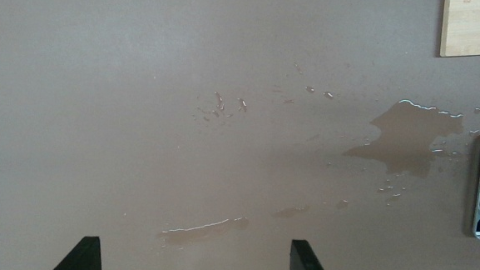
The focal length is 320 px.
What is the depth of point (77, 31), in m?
0.588
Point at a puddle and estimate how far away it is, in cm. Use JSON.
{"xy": [410, 127], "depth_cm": 58.5}
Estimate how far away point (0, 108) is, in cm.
63.0
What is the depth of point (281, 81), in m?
0.584
